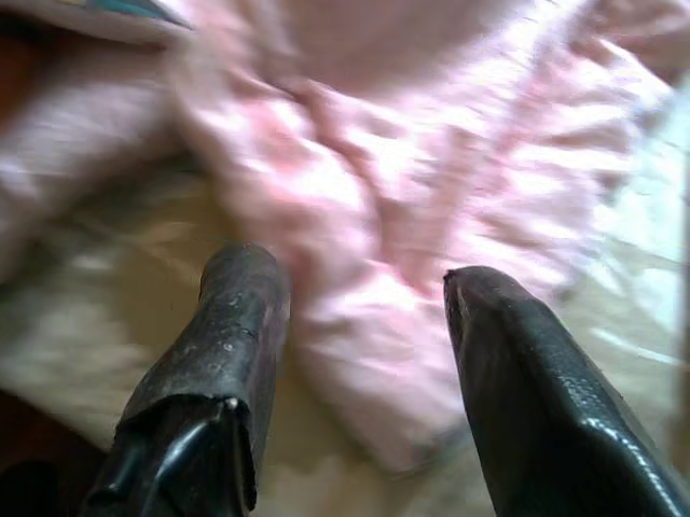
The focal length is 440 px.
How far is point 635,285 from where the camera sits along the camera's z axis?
22.9cm

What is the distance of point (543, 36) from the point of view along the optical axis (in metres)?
0.205

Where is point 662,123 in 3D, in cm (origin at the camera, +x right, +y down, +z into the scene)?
(19.1, -7.8, 25.4)

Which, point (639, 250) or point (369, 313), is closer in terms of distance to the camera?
point (369, 313)

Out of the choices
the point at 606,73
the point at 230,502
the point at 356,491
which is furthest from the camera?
the point at 606,73

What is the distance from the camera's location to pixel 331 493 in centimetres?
20.3

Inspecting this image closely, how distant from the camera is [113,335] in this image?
0.583 ft

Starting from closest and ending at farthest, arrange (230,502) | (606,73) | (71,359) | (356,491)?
(230,502) → (71,359) → (356,491) → (606,73)

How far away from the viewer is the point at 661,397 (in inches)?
8.24

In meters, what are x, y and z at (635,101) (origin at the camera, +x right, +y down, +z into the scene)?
(0.174, -0.090, 0.252)

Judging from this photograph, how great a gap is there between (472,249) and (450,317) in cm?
9.9

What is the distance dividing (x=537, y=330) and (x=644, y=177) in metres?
0.233

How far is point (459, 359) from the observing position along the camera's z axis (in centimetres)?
9.3

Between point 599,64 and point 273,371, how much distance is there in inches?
10.47

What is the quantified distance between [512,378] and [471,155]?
152 millimetres

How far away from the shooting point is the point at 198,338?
0.202 feet

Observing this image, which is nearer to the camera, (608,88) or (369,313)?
(369,313)

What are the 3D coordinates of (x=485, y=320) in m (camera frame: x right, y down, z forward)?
(0.026, 0.012, 0.077)

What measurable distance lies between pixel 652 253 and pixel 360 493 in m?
0.204

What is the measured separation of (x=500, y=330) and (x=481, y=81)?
0.540ft

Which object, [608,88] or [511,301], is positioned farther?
[608,88]

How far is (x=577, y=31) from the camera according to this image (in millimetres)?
220

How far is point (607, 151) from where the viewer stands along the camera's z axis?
23.9cm
